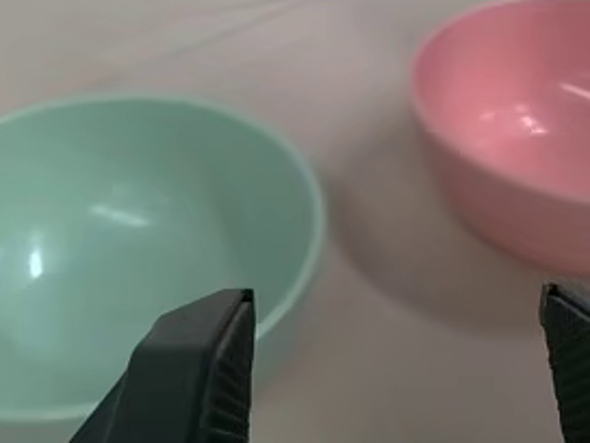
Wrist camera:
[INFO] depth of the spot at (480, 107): 33.6 cm
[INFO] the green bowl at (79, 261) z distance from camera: 29.7 cm
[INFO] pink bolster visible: no
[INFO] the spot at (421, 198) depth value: 32.0 cm
